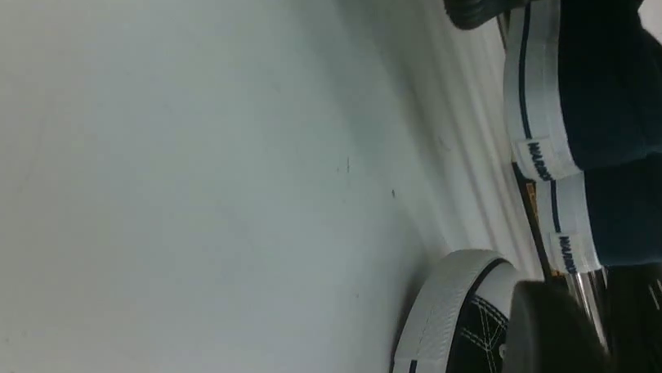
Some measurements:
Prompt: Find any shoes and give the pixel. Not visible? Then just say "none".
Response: 594,89

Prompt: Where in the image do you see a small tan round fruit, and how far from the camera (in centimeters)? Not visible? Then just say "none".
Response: none

